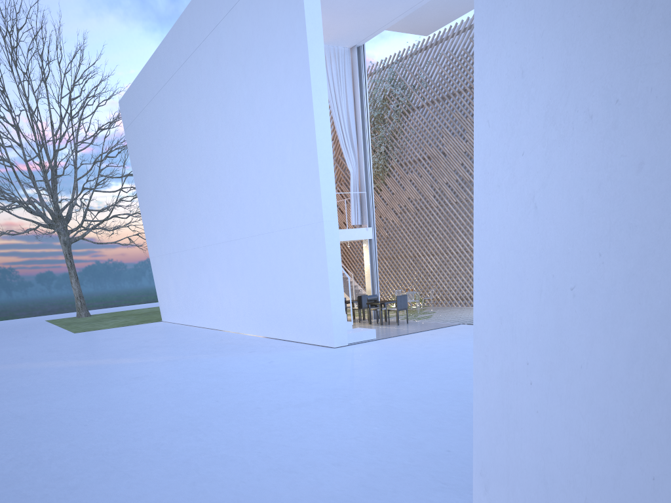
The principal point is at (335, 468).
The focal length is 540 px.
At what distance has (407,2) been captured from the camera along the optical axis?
21.0ft

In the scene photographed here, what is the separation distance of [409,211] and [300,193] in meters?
4.44

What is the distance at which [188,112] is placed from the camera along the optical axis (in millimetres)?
8224

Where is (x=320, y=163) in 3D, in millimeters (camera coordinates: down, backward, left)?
(-3251, -5747, 164)

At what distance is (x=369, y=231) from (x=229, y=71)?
9.16 ft

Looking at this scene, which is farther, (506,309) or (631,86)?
(506,309)

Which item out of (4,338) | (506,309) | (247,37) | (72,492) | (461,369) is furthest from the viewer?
(4,338)

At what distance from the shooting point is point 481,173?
5.45 feet

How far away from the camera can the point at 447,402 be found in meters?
3.73

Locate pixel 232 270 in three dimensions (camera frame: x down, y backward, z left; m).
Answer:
(-3.07, -8.38, 1.59)

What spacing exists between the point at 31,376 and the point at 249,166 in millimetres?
3850

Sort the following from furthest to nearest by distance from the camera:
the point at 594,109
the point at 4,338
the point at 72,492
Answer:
1. the point at 4,338
2. the point at 72,492
3. the point at 594,109

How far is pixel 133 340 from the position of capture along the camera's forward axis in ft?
30.6

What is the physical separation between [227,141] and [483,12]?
6.94 meters

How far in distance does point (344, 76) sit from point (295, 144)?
2636mm

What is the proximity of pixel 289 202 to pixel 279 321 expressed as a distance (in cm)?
157

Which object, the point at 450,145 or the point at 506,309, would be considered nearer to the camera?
the point at 506,309

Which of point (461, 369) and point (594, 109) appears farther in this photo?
point (461, 369)

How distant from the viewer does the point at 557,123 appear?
142 cm

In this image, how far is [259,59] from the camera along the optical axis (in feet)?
20.2

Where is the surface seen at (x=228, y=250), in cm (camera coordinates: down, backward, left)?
(-336, -832, 165)

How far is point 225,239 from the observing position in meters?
8.31

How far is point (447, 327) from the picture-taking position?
730 cm
